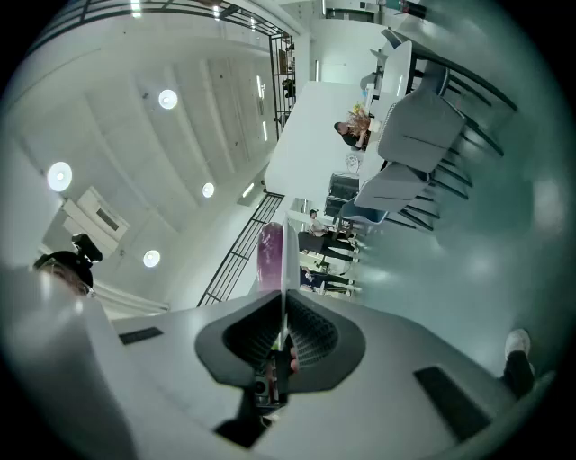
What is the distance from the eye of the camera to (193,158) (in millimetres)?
4629

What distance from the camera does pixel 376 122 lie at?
764 mm

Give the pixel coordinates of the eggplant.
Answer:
(269, 255)

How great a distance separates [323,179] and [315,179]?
0.301 metres

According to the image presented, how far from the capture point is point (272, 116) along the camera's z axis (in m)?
6.344

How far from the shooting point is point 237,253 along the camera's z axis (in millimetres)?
4583

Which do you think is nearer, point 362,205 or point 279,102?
point 362,205

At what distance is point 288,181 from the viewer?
5232 mm

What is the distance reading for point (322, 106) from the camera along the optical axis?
9.001ft

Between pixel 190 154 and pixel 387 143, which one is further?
pixel 190 154

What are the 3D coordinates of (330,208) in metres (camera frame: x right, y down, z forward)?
(1.536, -0.654, 4.601)

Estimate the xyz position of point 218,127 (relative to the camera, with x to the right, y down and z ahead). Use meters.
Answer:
(-3.085, -4.538, 4.927)

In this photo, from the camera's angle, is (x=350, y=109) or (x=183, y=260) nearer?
(x=350, y=109)

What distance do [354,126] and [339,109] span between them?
2.905 m

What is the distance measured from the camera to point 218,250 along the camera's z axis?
15.428 ft

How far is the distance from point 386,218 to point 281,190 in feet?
16.363

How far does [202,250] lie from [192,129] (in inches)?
188.43

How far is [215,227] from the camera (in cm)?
526.5
